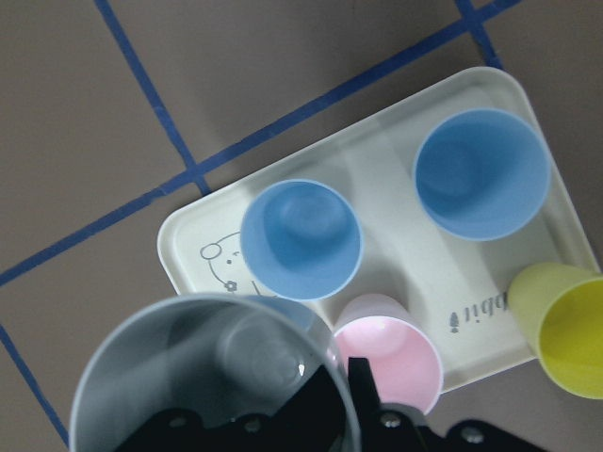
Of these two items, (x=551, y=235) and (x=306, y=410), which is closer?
(x=306, y=410)

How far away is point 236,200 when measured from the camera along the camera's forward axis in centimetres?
35.1

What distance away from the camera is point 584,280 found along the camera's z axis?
255mm

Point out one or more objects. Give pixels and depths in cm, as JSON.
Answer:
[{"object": "grey cup", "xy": [189, 378], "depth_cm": 18.4}]

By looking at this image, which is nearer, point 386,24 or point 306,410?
point 306,410

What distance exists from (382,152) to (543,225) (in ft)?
0.44

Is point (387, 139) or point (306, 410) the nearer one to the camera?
point (306, 410)

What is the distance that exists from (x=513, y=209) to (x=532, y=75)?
11.9cm

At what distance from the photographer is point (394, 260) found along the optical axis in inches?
13.60

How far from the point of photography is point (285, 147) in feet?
1.13

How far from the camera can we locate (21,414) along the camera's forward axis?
1.334ft

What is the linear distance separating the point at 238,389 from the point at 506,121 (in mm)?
207

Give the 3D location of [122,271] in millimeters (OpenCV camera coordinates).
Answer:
(-156, 38, 373)

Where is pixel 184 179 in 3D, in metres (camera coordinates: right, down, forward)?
(-0.098, -0.039, 0.356)

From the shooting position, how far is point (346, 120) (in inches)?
13.24

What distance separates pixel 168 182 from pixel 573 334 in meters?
0.33

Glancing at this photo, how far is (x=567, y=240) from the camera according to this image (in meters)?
0.33

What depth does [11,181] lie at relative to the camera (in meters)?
0.37
